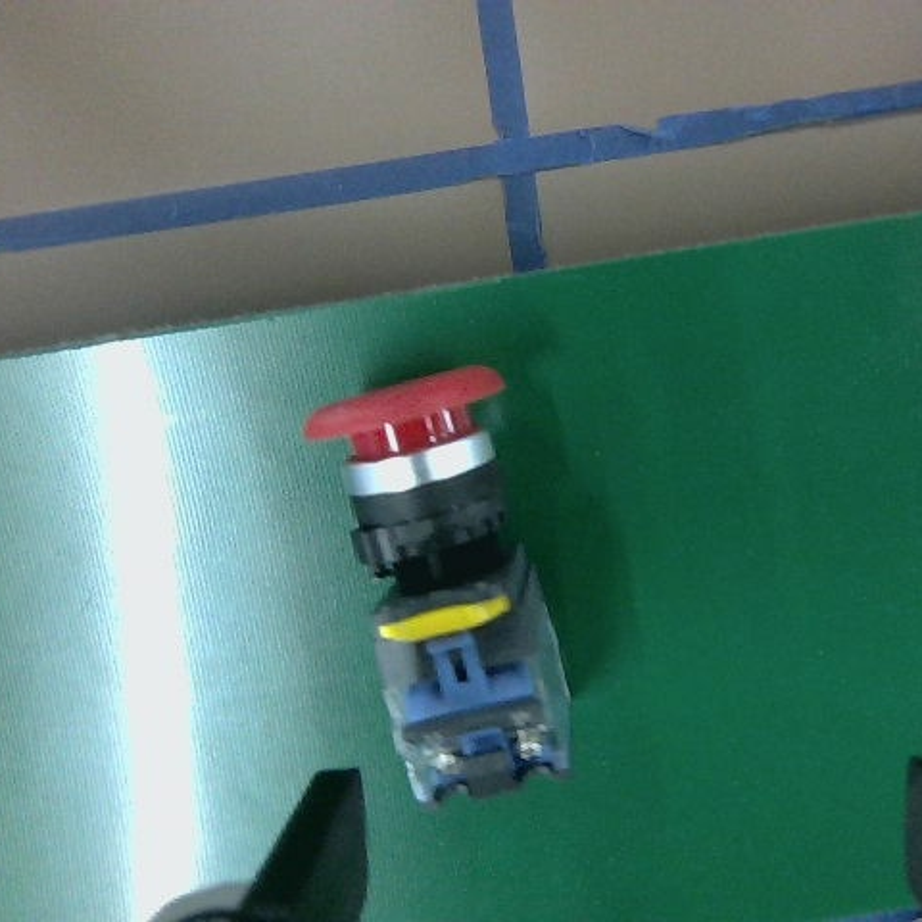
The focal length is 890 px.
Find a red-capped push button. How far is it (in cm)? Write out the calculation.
Location: (433, 596)
Endpoints: (399, 385), (511, 789)
Apparent size = √((511 - 399)² + (789 - 385)²) = 419 px
True size ≈ 8.1 cm
Depth = focal length × true size / apparent size = 890 × 8.1 / 419 = 17.2 cm
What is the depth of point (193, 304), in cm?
25.8
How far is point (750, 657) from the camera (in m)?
0.197
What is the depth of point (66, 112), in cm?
25.3
